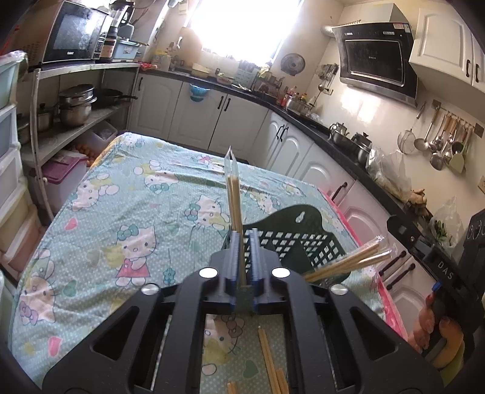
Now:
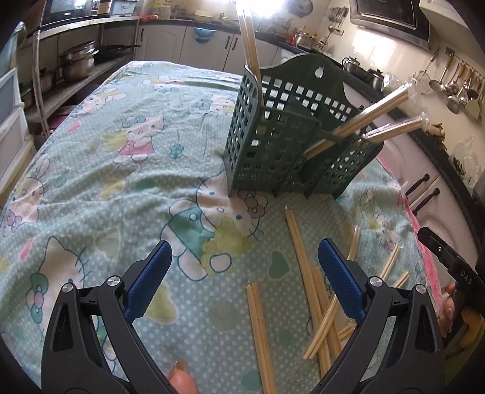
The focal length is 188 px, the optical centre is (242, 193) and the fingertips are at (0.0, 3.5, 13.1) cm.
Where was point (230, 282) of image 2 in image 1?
[216, 381]
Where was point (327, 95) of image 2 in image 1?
[305, 233]
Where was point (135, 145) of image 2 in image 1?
[132, 266]
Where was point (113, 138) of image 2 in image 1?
[111, 253]
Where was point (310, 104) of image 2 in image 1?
[288, 242]
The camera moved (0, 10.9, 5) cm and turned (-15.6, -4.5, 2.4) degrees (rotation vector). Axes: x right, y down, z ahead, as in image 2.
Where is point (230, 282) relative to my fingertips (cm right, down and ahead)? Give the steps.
Match in image 1: (216, 381)
Lens distortion: too large to triangulate
Estimated depth ≈ 14.5 cm
Right of the camera ≈ -0.9 cm
Down from the camera ≈ 7.5 cm
Offset = (right, down, depth) − fingertips = (-0.9, 7.5, 14.5) − (0.0, 3.5, 13.1) = (-0.9, 4.0, 1.4) cm
Would closing now pinch that exact spot? no
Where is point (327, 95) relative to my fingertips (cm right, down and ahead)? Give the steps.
Match in image 1: (305, 233)
Lens distortion: too large to triangulate
Estimated depth ≈ 20.0 cm
Right of the camera ≈ 11.0 cm
Down from the camera ≈ -12.6 cm
Offset = (right, down, depth) − fingertips = (11.0, -12.6, 20.0) − (0.0, 3.5, 13.1) = (11.0, -16.1, 6.9) cm
Would closing now pinch that exact spot? no
